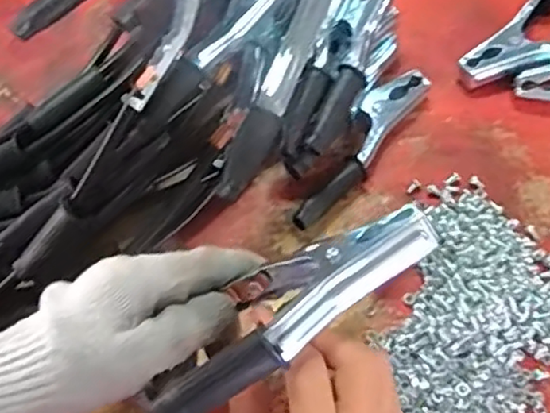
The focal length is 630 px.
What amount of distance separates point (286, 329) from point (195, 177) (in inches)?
7.38

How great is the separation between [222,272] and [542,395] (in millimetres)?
234

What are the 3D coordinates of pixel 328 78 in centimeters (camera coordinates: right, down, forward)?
(3.5, -8.4, 41.1)

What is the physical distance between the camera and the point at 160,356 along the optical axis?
0.301 metres

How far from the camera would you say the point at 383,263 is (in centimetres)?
28.0

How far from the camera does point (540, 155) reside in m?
0.463

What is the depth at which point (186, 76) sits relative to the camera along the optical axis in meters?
0.381

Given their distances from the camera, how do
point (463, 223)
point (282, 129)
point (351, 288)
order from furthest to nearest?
1. point (463, 223)
2. point (282, 129)
3. point (351, 288)

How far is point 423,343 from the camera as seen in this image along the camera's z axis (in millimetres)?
407

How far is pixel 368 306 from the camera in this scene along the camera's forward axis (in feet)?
1.402

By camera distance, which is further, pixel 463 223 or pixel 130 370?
pixel 463 223

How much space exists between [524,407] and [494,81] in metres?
0.239

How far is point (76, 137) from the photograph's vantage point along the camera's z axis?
44.6 cm

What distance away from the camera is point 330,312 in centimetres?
27.6

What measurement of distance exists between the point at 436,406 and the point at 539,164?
19.6 centimetres

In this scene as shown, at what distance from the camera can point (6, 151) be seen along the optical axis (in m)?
0.433

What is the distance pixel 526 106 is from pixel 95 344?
35.8 cm

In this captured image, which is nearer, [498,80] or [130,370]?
[130,370]

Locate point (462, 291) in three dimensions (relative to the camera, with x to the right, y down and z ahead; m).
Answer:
(0.124, 0.056, 0.412)

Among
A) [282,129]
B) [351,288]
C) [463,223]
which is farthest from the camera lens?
[463,223]

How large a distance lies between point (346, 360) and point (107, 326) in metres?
0.113

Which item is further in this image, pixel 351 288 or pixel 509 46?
pixel 509 46

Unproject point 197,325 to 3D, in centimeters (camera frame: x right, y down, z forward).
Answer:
(-3.8, 5.9, 31.0)
